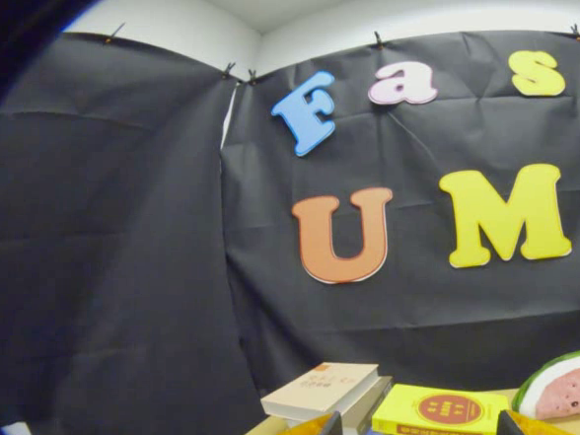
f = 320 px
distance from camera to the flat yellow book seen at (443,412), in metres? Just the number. 0.429
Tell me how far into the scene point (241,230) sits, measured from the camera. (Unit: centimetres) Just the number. 116.0
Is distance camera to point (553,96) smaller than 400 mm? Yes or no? No
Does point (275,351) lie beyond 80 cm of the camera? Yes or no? Yes
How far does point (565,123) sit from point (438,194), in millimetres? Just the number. 505
